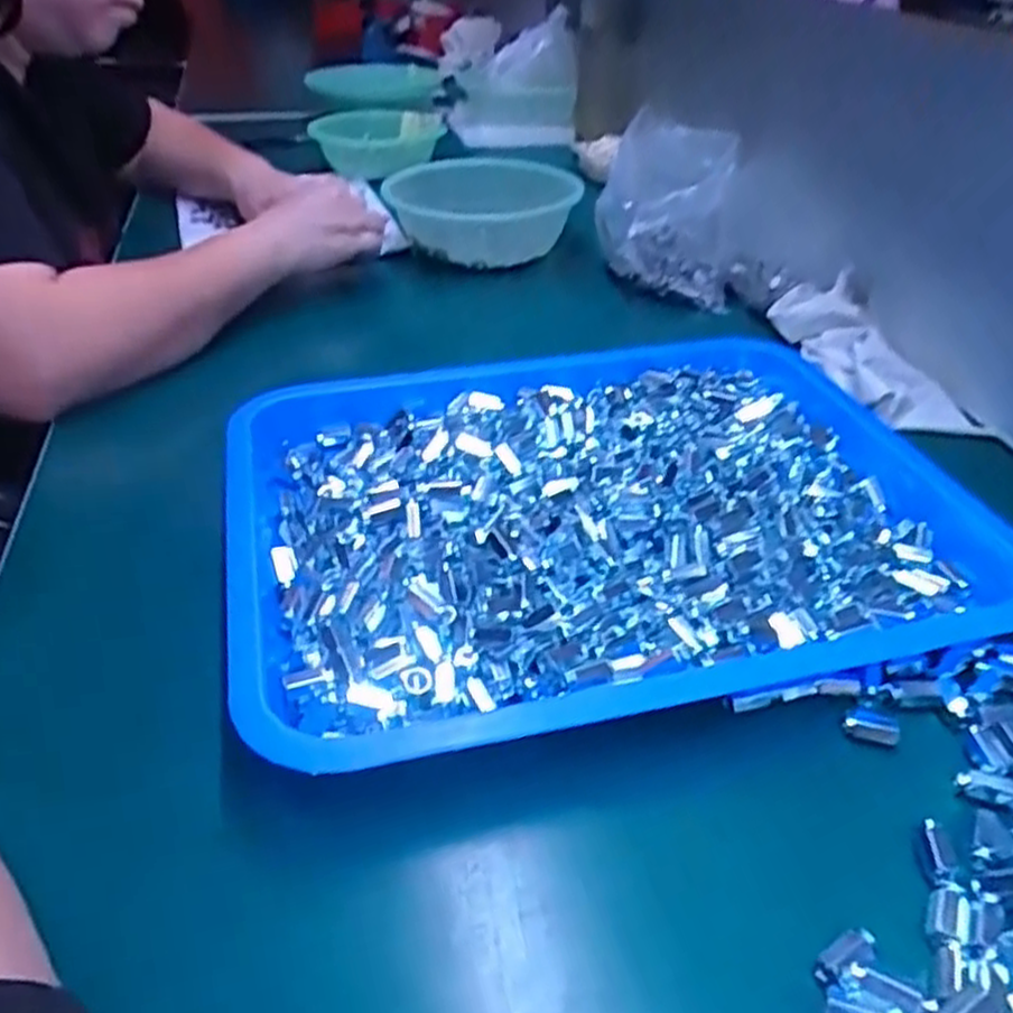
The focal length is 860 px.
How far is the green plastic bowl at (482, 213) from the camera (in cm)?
85.2
